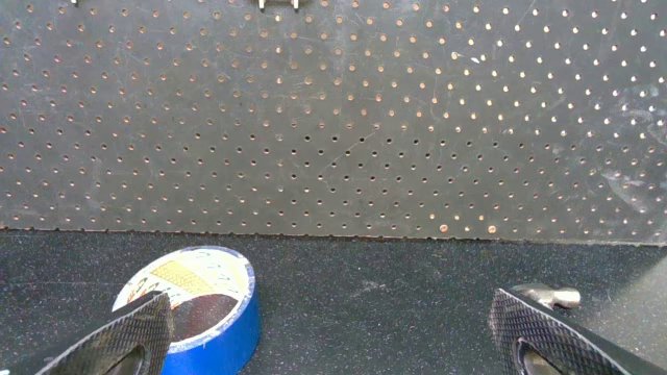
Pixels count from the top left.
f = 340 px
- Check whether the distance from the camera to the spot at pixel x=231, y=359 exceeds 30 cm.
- No
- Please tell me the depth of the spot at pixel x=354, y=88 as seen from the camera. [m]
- 0.302 m
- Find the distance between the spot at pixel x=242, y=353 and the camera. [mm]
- 228 mm
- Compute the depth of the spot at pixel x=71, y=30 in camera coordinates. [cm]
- 28.8 cm
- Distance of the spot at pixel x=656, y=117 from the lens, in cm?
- 31.5 cm
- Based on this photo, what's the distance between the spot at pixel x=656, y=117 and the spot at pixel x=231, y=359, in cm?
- 41.7 cm
